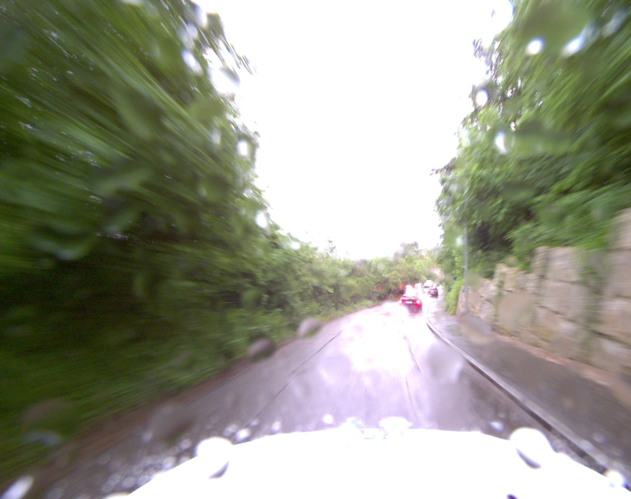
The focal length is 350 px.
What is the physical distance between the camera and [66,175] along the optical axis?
3578 millimetres

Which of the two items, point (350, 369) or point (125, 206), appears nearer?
point (125, 206)

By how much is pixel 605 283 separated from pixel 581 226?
1.89m

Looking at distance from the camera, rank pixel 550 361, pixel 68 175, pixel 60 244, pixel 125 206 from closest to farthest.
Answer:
1. pixel 68 175
2. pixel 60 244
3. pixel 125 206
4. pixel 550 361

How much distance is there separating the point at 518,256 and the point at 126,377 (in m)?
10.1

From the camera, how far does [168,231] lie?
23.1 feet

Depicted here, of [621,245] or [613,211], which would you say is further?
[613,211]

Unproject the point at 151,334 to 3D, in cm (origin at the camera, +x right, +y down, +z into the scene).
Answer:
(-271, 145, 631)

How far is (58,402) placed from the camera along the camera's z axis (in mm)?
4003

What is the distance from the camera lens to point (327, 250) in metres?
27.2

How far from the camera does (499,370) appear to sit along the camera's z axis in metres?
5.49

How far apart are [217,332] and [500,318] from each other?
8165mm

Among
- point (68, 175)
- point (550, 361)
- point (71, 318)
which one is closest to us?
point (68, 175)

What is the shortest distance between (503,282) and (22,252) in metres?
10.8

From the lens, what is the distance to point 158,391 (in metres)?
5.28

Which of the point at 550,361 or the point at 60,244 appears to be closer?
the point at 60,244

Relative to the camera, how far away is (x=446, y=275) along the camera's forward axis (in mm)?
28579

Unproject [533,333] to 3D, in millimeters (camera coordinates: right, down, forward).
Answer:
(5269, 1980, 7603)

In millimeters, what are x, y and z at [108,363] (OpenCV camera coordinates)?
(-2568, 1460, 4771)

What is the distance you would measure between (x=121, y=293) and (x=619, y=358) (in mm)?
7739

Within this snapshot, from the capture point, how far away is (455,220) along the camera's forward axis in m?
14.4

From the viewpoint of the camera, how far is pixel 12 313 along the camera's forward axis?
450 cm

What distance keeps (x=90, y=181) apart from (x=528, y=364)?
22.7 feet
